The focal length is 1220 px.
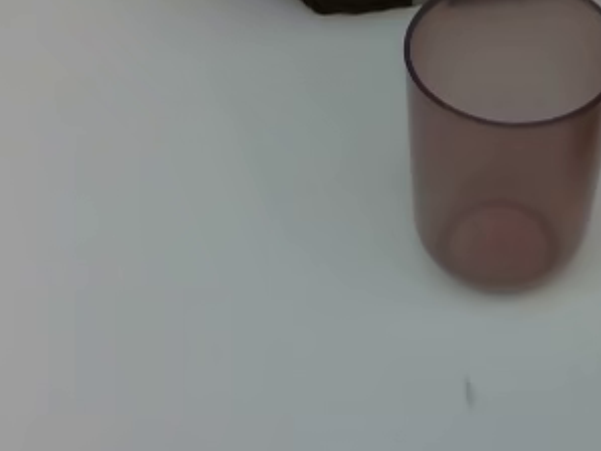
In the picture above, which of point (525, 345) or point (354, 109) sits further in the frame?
point (354, 109)

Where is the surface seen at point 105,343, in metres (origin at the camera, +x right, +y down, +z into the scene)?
(-0.071, 0.043, 0.460)

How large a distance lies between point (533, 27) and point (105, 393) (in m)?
0.20

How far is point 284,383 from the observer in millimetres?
442

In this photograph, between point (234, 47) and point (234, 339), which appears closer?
point (234, 339)

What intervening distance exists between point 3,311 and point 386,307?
0.14 meters

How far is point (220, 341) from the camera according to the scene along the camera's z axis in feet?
1.50

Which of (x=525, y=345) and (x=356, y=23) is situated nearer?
(x=525, y=345)

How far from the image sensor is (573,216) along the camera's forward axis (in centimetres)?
43.6

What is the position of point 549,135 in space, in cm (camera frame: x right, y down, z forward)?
(8.0, -2.9, 38.8)

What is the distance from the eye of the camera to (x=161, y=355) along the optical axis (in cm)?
45.5

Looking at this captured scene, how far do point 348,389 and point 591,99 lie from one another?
0.439 ft

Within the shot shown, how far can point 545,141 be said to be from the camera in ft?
1.28

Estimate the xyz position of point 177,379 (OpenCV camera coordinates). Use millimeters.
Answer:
(-44, 55, 447)

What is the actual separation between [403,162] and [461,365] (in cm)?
10.5

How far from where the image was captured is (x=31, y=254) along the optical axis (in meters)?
0.49

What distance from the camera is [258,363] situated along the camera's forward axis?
1.471 feet

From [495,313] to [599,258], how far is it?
4.9 cm

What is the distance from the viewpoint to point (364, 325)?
456mm

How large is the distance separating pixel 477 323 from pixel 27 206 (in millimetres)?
189

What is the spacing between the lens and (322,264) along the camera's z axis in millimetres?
476
